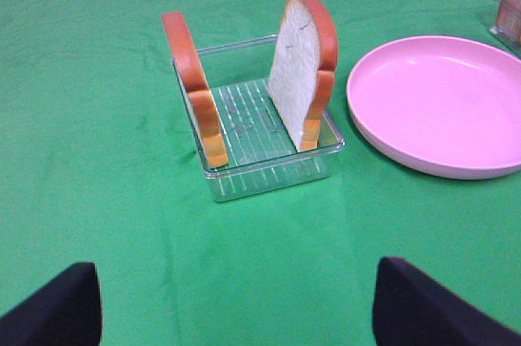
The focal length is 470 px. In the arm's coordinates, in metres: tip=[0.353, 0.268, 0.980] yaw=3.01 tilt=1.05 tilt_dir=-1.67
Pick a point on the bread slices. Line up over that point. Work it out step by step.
Bread slices: at (306, 67)
Going straight down, the gripper lands: below the image
Offset right in the image: about 0.058 m
Offset up in the image: about 0.290 m
Image right, in the arm's axes = (cos(yaw), sin(yaw)) = (cos(3.01), sin(3.01)) = (-0.991, 0.131)
Image up, in the arm's axes = (-sin(yaw), cos(yaw)) = (-0.131, -0.991)
Move = offset right * image right + offset up * image up = 0.058 * (-0.991, 0.131) + 0.290 * (-0.131, -0.991) = (-0.095, -0.280) m
Goal = tip + move = (0.353, 0.268) + (-0.095, -0.280) = (0.258, -0.012) m
Length of the move = sqrt((-0.095)^2 + (-0.280)^2) = 0.296 m
Lined up to begin with (within 0.02 m)? 0.296 >= 0.02, so no
